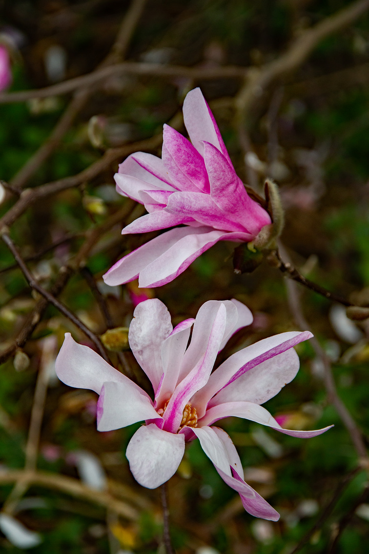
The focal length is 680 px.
Input: How long is the pink petal at (x=167, y=255)?
Output: I'd say 6.1 cm.
Input: How long is the pink magnolia flower at (x=188, y=389)?
Output: I'd say 11.0 cm.
Input: Not the length, the width: how wide is the pink petal at (x=167, y=255)?
Output: That'd be about 1.9 cm.
Input: i need the depth for the brown branch at (x=303, y=279)
Output: The camera is 31.3 cm from the brown branch at (x=303, y=279).
